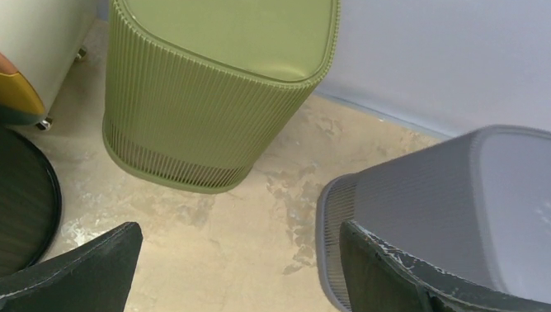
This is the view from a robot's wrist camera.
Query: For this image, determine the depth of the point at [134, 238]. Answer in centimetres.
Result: 13.4 cm
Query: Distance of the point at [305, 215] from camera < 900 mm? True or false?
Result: True
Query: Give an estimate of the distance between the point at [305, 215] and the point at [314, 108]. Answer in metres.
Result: 0.208 m
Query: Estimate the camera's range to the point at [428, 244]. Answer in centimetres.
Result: 41.1 cm
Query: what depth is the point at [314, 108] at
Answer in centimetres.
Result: 68.9 cm
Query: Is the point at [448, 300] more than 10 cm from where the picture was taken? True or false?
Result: False
